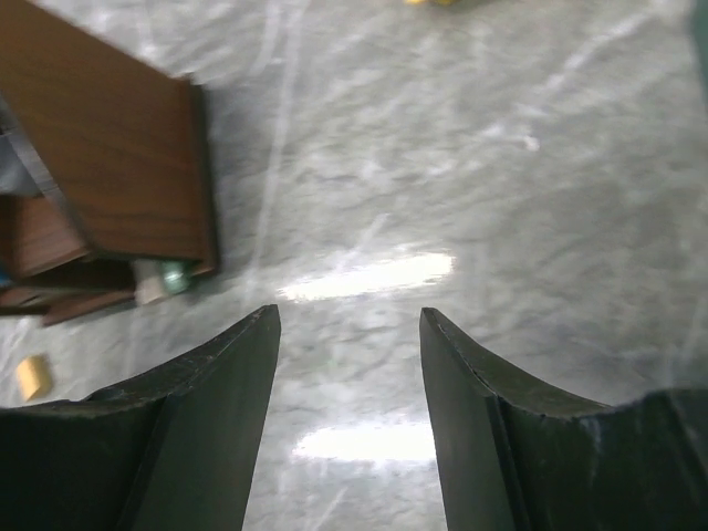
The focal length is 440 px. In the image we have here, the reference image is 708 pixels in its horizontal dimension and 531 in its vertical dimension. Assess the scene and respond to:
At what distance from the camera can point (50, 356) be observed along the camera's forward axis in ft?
1.237

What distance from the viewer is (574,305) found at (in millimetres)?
199

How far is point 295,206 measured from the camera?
0.272m

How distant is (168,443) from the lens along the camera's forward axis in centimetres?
6.8

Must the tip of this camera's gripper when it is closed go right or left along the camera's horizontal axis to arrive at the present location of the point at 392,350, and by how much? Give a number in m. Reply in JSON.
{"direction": "right", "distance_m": 0.022}

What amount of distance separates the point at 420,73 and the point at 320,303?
0.469 ft

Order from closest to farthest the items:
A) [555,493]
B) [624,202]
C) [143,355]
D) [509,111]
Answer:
[555,493] < [624,202] < [509,111] < [143,355]

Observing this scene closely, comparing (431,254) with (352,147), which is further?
(352,147)

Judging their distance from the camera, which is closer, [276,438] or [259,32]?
[276,438]

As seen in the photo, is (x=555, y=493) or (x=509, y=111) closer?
(x=555, y=493)

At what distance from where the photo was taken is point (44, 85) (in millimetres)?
210

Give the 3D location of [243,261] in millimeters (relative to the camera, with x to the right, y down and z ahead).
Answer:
(-78, -1, 288)

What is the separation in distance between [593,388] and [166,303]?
0.909 feet

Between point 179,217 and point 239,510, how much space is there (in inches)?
7.97

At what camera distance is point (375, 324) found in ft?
0.794

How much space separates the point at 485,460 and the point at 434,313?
69 millimetres

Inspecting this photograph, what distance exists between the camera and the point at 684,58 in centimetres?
18.7

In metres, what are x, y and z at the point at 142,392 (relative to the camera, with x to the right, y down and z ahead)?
(-0.039, 0.023, 0.076)

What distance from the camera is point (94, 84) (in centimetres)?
23.5

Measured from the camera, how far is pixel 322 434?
25.2cm

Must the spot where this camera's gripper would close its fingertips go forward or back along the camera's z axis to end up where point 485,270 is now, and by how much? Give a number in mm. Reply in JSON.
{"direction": "forward", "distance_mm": 69}

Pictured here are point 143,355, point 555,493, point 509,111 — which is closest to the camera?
point 555,493

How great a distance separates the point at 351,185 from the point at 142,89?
0.143m

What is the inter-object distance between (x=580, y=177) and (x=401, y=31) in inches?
5.18

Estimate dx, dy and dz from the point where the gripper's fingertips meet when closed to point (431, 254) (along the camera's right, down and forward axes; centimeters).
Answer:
(4.2, -2.3, 8.2)

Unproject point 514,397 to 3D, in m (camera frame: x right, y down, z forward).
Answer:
(0.026, 0.023, 0.074)

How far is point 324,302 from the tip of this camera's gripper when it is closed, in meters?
0.110
